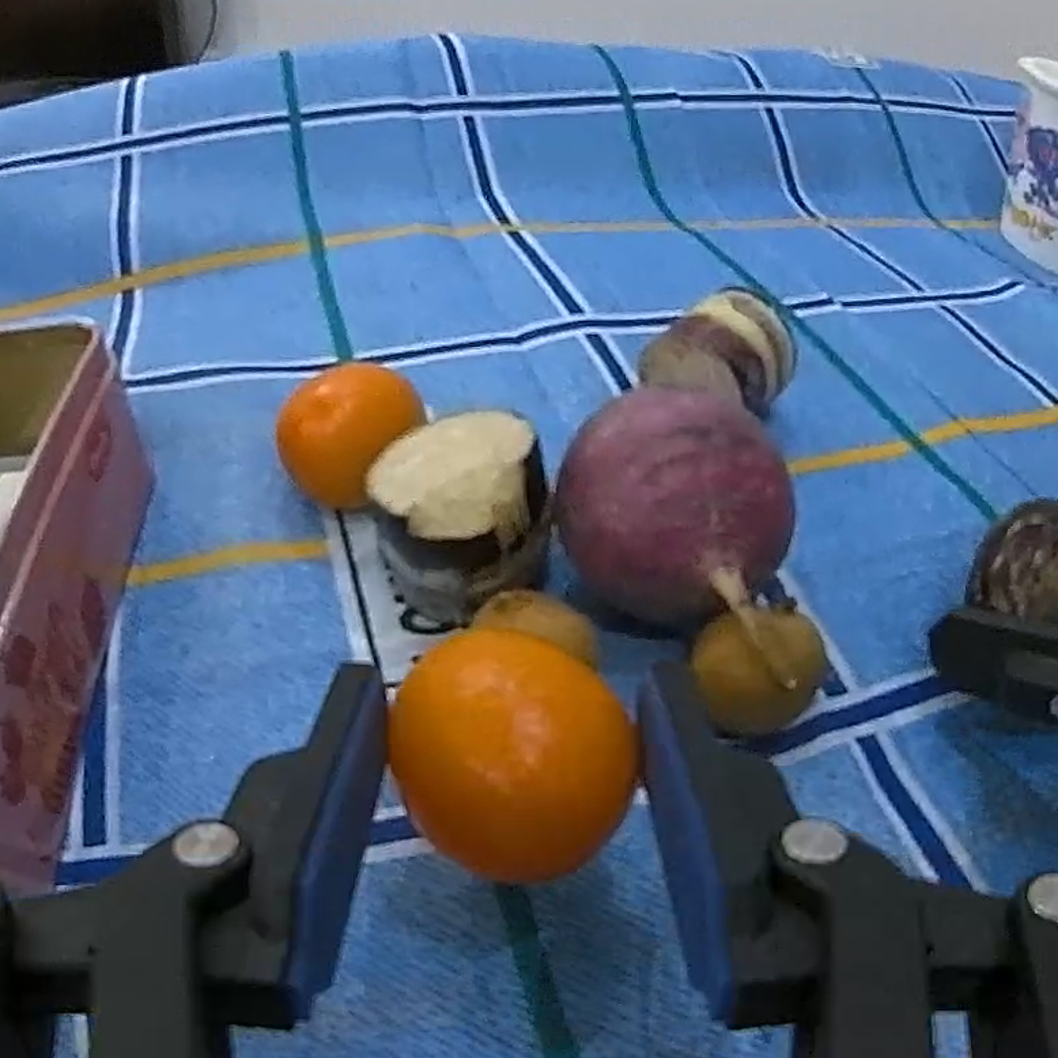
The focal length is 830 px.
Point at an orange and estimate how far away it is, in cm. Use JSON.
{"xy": [516, 752], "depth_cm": 10.7}
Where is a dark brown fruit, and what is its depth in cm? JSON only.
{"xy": [1045, 563], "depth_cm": 14.8}
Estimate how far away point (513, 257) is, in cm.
30.7
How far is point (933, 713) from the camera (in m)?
0.160
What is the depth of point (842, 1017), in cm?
5.4
